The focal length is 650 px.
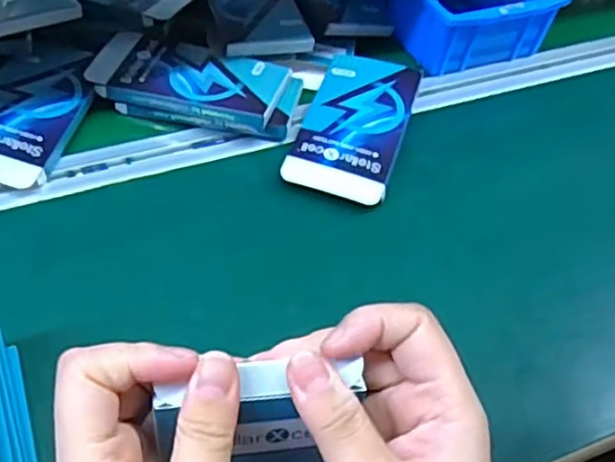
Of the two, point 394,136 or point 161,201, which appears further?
point 394,136

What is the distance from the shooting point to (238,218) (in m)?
0.463

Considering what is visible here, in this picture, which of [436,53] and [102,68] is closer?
[102,68]

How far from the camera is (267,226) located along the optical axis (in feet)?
1.508

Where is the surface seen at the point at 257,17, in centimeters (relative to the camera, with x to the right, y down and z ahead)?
(-4.4, -18.2, 56.9)

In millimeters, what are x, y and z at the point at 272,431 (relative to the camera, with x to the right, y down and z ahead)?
(-13, 76, 243)

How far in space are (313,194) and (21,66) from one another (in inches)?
10.12

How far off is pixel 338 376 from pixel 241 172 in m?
0.288

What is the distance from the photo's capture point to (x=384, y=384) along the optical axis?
251 millimetres

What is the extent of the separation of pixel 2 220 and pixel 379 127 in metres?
0.288

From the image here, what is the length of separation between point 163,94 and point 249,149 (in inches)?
3.13

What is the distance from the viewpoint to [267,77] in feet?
1.747

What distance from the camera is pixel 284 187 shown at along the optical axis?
482mm

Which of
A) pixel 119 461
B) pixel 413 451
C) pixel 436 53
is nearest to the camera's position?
pixel 119 461

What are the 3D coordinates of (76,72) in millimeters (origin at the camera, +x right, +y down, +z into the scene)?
(-185, -127, 516)

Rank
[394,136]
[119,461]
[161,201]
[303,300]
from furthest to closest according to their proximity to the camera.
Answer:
1. [394,136]
2. [161,201]
3. [303,300]
4. [119,461]

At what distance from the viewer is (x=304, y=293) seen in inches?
16.80

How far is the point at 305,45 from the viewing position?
560mm

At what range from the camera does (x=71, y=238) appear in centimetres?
43.4

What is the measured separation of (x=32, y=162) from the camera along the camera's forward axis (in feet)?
1.497

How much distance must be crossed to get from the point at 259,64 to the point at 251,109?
0.060 m

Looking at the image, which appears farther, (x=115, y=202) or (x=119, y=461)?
(x=115, y=202)

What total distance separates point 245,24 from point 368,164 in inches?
6.71
